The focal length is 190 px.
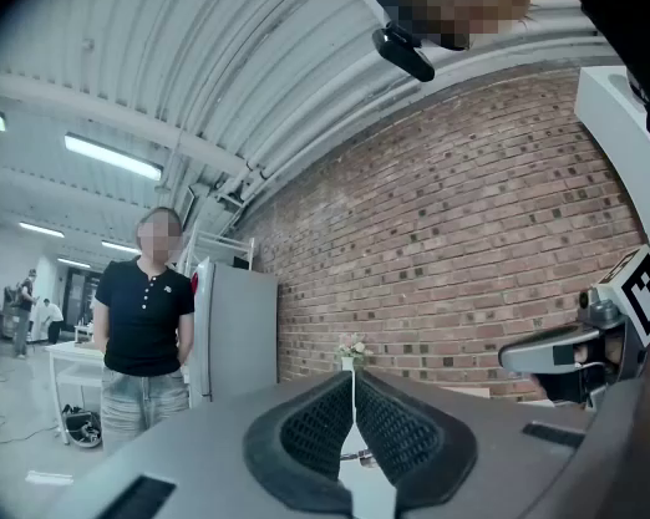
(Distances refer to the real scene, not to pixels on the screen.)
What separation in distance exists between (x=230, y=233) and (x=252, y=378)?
98.88 inches

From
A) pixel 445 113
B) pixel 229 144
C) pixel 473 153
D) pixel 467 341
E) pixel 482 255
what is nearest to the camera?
pixel 467 341

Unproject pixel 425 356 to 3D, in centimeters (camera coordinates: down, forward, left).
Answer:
(43.7, 70.4, -44.6)

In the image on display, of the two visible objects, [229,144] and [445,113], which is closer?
[445,113]

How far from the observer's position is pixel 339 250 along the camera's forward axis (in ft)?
4.083

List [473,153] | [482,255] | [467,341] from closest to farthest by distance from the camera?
[467,341] < [482,255] < [473,153]

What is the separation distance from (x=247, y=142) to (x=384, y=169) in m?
1.653

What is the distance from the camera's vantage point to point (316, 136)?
4.929 feet

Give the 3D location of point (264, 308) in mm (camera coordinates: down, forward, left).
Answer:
(367, 1406, 470)

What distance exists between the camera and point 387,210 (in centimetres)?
105.3

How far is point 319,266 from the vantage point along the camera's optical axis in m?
1.341

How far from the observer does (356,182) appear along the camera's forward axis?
1.301 meters

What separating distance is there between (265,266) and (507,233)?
1920 mm

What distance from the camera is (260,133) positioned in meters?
1.849

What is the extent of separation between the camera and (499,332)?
51.9cm

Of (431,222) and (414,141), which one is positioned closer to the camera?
(431,222)

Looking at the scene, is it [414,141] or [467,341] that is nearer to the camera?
[467,341]

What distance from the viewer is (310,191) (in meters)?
1.682

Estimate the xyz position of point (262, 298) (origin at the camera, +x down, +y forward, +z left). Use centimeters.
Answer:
(28.9, 141.1, 48.6)

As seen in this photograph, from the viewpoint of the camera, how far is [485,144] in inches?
28.22

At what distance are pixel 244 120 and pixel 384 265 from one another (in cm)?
198.8

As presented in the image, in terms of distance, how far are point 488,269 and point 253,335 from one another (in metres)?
1.469

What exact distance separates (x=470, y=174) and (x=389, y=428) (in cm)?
111.0
